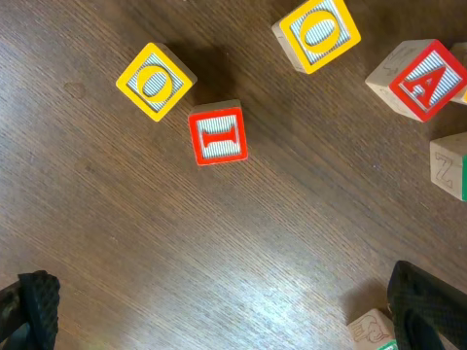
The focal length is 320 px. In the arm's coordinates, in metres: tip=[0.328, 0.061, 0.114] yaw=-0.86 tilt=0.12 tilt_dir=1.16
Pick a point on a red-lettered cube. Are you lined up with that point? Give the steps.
Red-lettered cube: pixel (216, 118)
Spot straight below the gripper: (222, 163)
Error right in the image: about -0.003 m
Error up in the image: about 0.036 m
Image right, in the arm's axes = (cos(yaw), sin(yaw)) = (cos(-0.86), sin(-0.86)) = (0.652, -0.758)
Image up, in the arm's axes = (-sin(yaw), cos(yaw)) = (0.758, 0.652)
Move = error right * image right + error up * image up = -0.003 * (0.652, -0.758) + 0.036 * (0.758, 0.652) = (0.025, 0.026) m
New position = tip + move = (0.328, 0.061) + (0.025, 0.026) = (0.353, 0.087) m
Distance to move = sqrt(0.025^2 + 0.026^2) = 0.036 m
Lined up (within 0.02 m)? 0.036 >= 0.02, so no
